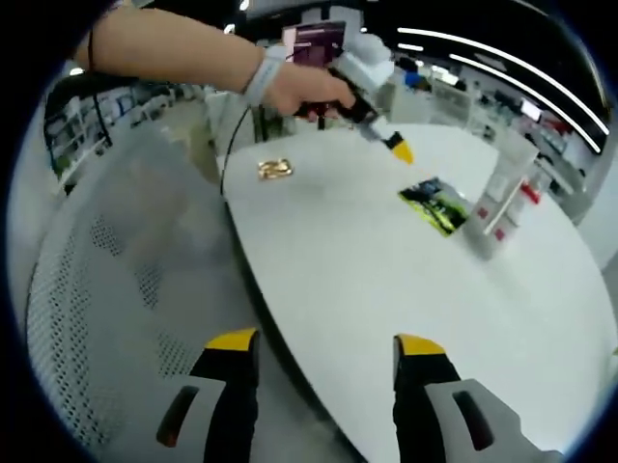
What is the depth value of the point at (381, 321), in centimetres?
About 19.3 centimetres.
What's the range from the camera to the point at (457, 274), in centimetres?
23.0 centimetres from the camera.
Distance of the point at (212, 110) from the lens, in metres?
About 1.244 metres from the camera.
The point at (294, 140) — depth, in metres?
Estimated at 0.463 metres.
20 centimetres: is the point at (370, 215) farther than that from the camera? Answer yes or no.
Yes
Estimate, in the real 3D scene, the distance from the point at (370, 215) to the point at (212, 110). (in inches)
Somewhere around 67.1 inches.
